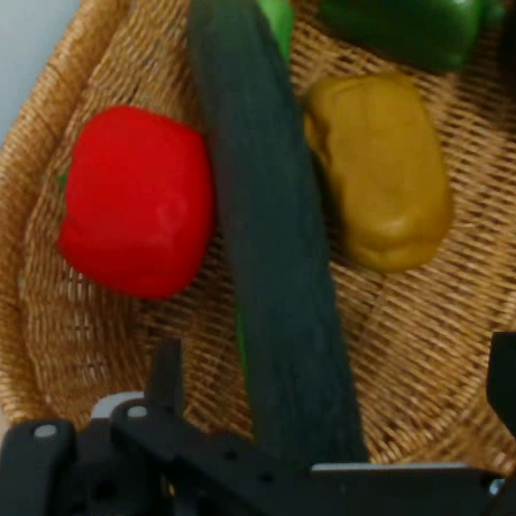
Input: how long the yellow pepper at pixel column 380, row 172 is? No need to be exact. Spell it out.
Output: Three inches.
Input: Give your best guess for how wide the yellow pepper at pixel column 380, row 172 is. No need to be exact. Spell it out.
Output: Two inches.
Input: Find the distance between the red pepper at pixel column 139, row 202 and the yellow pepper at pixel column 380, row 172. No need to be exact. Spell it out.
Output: Four inches.
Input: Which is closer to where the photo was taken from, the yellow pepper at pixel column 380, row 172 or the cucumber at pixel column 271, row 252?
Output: The cucumber.
